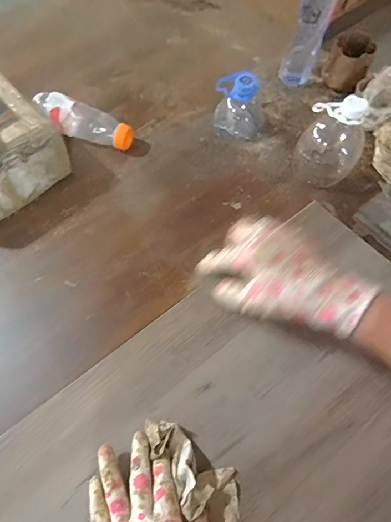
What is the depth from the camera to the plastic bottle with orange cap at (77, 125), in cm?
62.6
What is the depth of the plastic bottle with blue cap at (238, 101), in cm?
60.3
